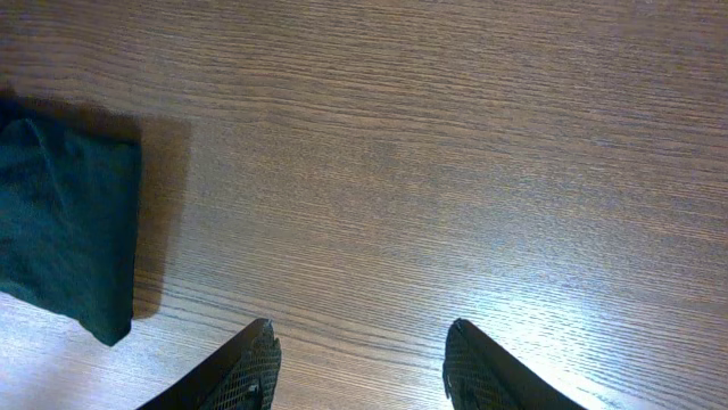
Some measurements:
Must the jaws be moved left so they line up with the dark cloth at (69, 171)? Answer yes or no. yes
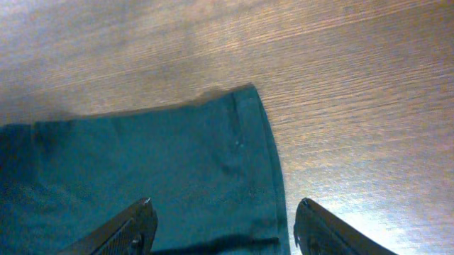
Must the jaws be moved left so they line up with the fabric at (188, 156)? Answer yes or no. yes
